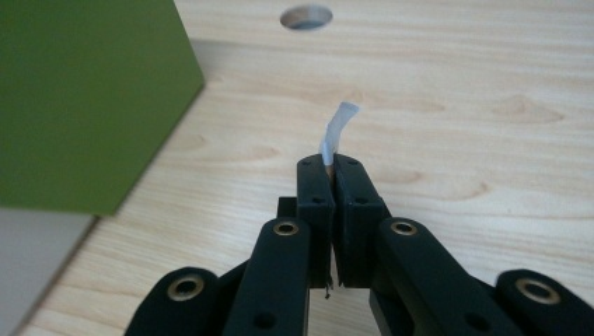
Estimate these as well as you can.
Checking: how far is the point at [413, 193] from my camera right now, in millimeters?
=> The point at [413, 193] lies at roughly 160 millimeters from the camera.
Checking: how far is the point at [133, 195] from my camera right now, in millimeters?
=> The point at [133, 195] lies at roughly 178 millimeters from the camera.
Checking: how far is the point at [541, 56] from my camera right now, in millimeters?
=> The point at [541, 56] lies at roughly 217 millimeters from the camera.
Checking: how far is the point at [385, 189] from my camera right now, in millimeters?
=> The point at [385, 189] lies at roughly 164 millimeters from the camera.
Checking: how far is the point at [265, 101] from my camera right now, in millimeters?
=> The point at [265, 101] lies at roughly 218 millimeters from the camera.
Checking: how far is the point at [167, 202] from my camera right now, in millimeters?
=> The point at [167, 202] lies at roughly 173 millimeters from the camera.
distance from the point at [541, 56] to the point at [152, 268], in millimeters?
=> Measured in 3D, the distance from the point at [541, 56] to the point at [152, 268] is 287 millimeters.
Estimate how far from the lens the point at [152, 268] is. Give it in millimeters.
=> The distance between the lens and the point at [152, 268] is 150 millimeters.
